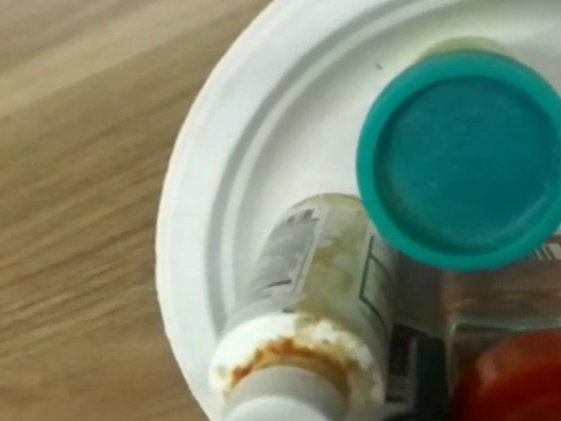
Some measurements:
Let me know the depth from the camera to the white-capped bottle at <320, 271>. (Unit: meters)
~0.192 m

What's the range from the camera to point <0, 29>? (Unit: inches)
~9.6 in

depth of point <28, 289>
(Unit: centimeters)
~27.9 cm

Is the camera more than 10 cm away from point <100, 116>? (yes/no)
yes

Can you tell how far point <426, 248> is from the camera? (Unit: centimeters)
~18.1 cm

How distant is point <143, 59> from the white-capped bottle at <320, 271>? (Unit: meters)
~0.088 m

